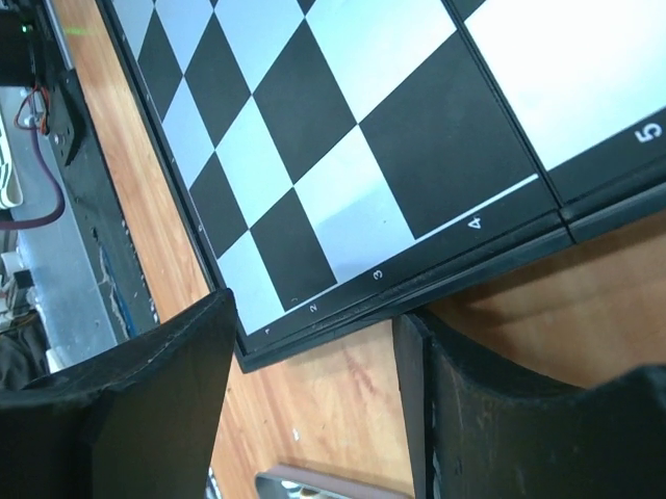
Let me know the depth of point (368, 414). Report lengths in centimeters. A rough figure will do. 18
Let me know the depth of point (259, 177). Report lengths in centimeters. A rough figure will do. 17
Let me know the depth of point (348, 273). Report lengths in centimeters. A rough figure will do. 14
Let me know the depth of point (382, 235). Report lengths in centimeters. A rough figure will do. 13
